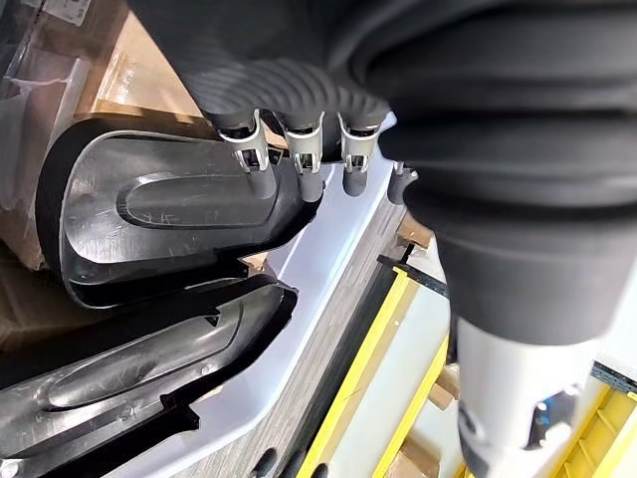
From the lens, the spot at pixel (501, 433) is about 7 centimeters away.
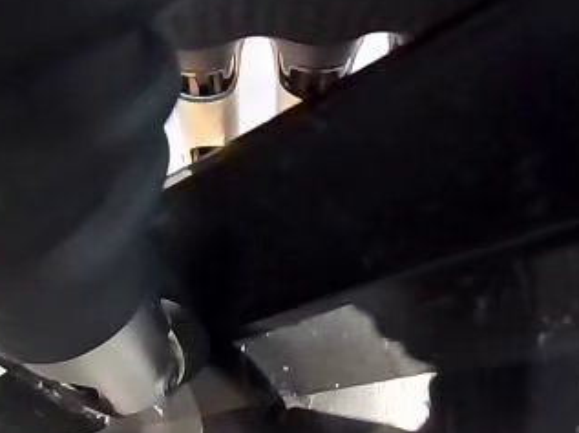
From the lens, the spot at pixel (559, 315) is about 10 centimeters away.
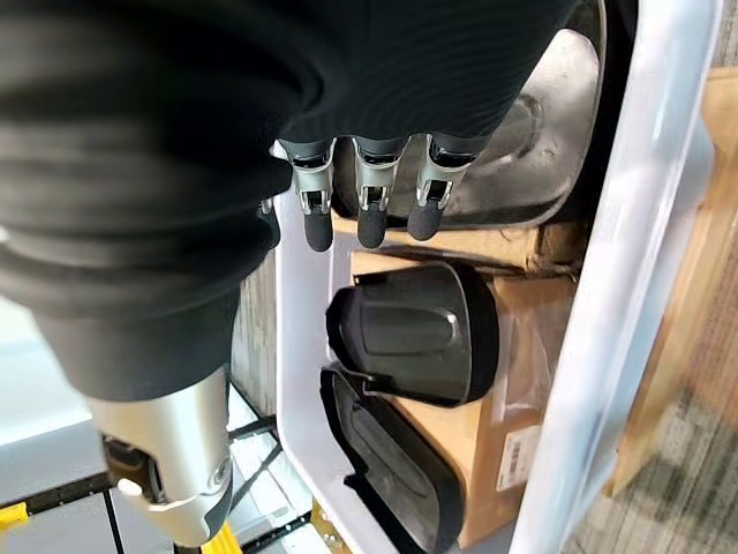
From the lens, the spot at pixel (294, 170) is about 15 centimeters away.
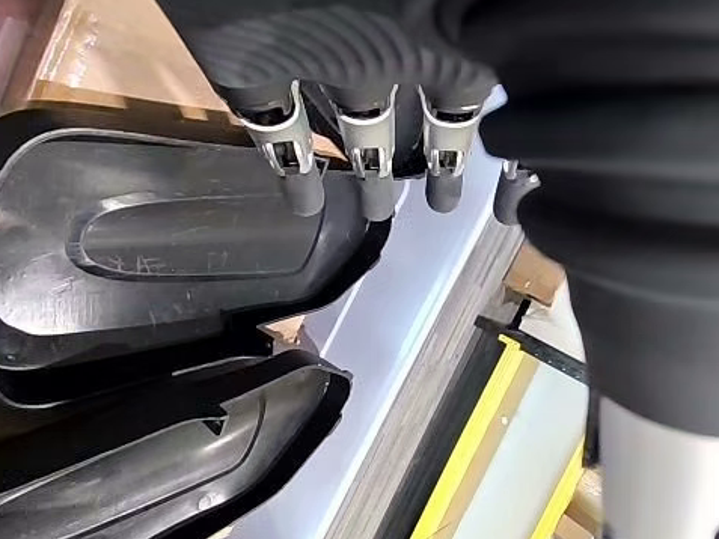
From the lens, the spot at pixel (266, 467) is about 36 centimeters away.
